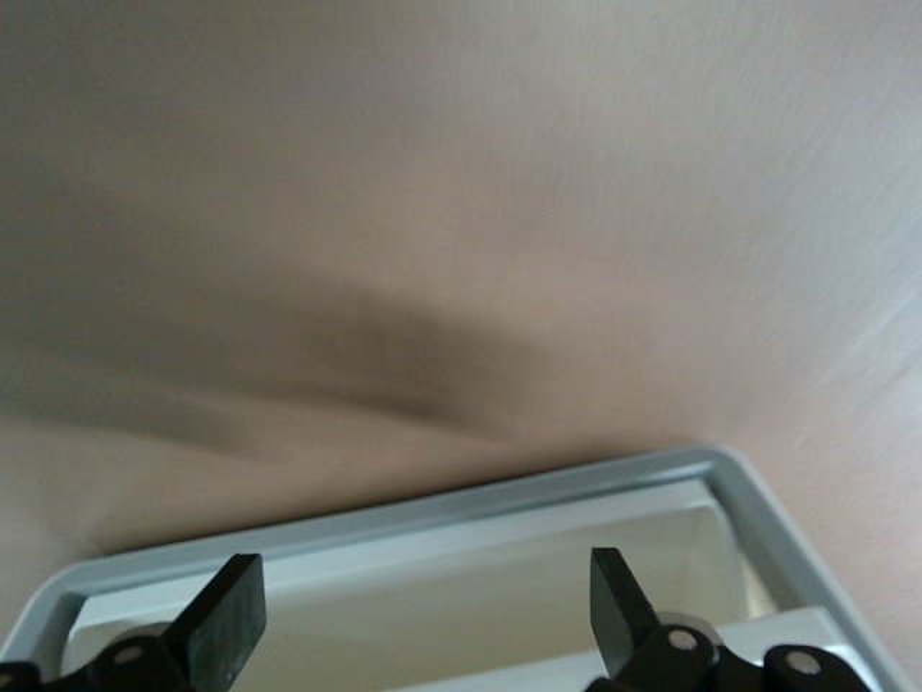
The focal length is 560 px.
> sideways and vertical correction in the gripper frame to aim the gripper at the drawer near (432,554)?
0.002 metres to the left, 0.021 metres down
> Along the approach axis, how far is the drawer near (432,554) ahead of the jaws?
0.051 metres
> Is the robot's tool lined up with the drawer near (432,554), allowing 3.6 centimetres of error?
yes
